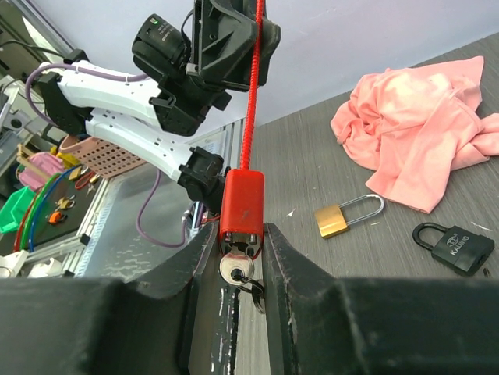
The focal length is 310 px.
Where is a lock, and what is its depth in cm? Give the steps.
Location: (463, 250)
Edges: (443, 264), (458, 227)
Size in the image = √((458 - 443)² + (264 - 227)²) = 40 px
Physical size ≈ 5.4 cm
Depth = focal length · physical size / size in the image = 310 · 5.4 / 40 = 41.9 cm
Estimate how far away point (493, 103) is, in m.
0.523
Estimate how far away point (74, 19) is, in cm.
71.3
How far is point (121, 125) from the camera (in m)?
0.555
